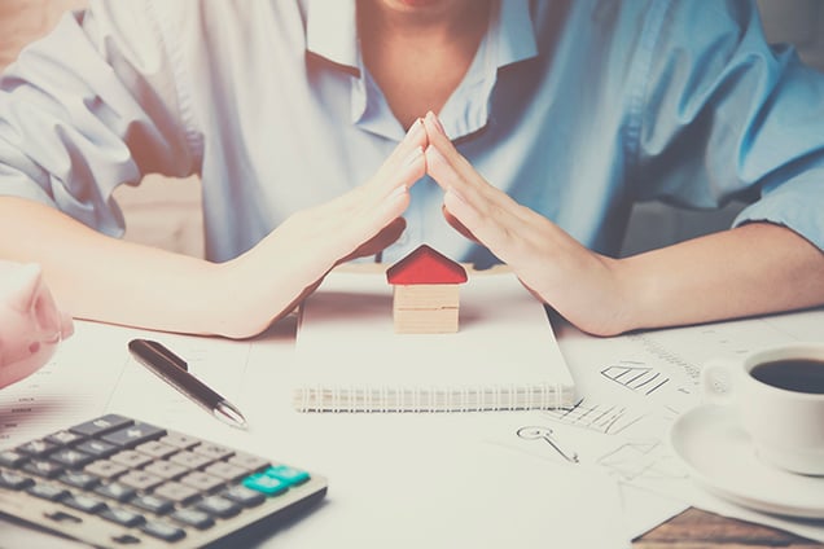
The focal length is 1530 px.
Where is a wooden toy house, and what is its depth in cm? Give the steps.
Location: (425, 291)
Endpoints: (424, 333), (426, 246)
Apparent size = √((426 − 424)² + (333 − 246)²) = 87 px
Physical size ≈ 5.4 cm
Distance from the camera = focal length × physical size ÷ apparent size = 1530 × 5.4 ÷ 87 = 95.0 cm
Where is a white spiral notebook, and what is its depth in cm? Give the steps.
Location: (426, 361)
Endpoints: (297, 348), (561, 356)
Apparent size = √((561 − 297)² + (356 − 348)²) = 264 px
Physical size ≈ 15.6 cm
Distance from the camera = focal length × physical size ÷ apparent size = 1530 × 15.6 ÷ 264 = 90.4 cm
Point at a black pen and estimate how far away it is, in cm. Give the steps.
Location: (184, 380)
Endpoints: (132, 339), (245, 427)
Apparent size = √((245 − 132)² + (427 − 339)²) = 143 px
Physical size ≈ 8.2 cm
Distance from the camera = focal length × physical size ÷ apparent size = 1530 × 8.2 ÷ 143 = 87.7 cm
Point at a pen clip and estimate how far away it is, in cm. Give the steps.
Location: (166, 354)
Endpoints: (140, 339), (188, 368)
Apparent size = √((188 − 140)² + (368 − 339)²) = 56 px
Physical size ≈ 3.3 cm
Distance from the camera = focal length × physical size ÷ apparent size = 1530 × 3.3 ÷ 56 = 90.2 cm
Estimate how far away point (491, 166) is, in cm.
118.4
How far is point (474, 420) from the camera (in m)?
0.847
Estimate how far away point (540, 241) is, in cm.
95.1
